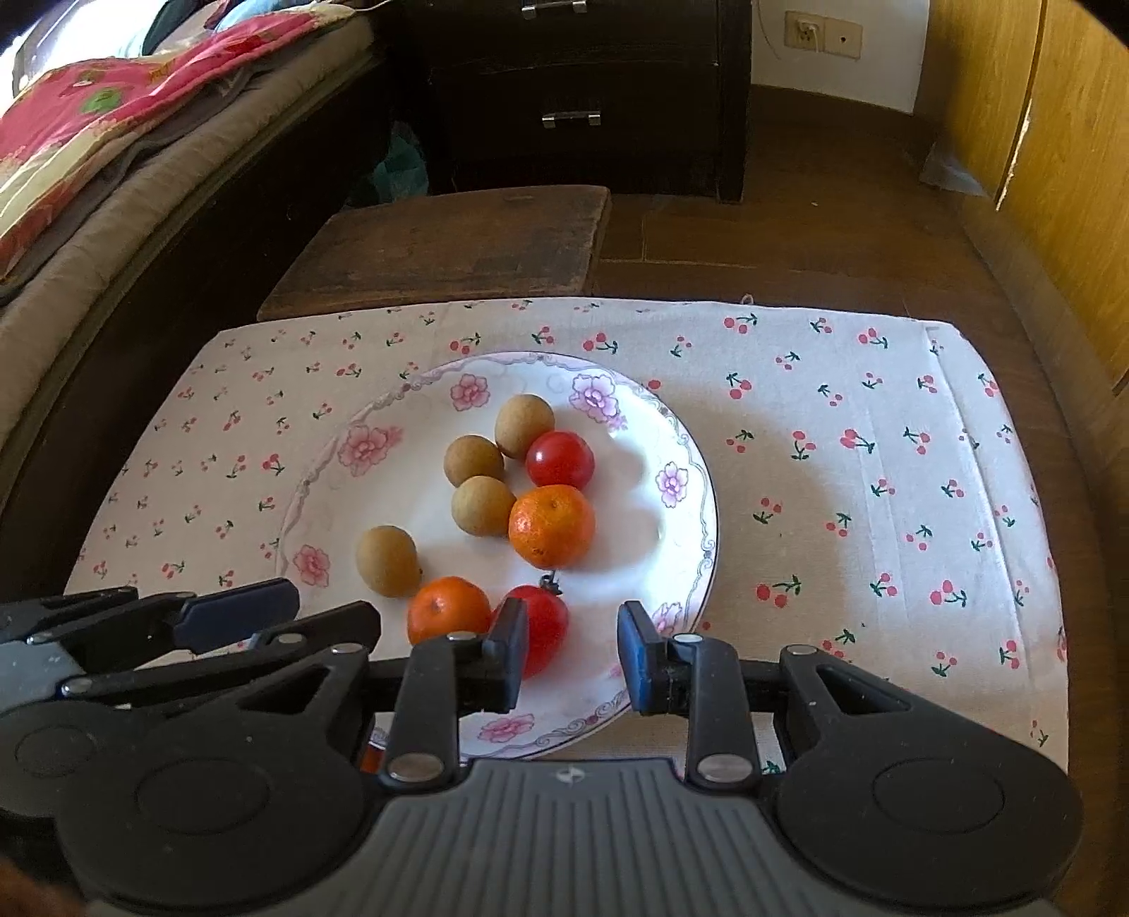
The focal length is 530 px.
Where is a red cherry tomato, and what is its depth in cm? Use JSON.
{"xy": [558, 456], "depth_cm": 21.7}
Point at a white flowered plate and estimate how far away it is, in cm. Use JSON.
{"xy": [378, 472], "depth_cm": 24.4}
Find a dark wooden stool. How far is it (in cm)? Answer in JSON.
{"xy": [499, 243], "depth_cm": 35.4}
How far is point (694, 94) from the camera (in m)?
0.610
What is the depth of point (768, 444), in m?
0.238
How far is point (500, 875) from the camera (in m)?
0.041
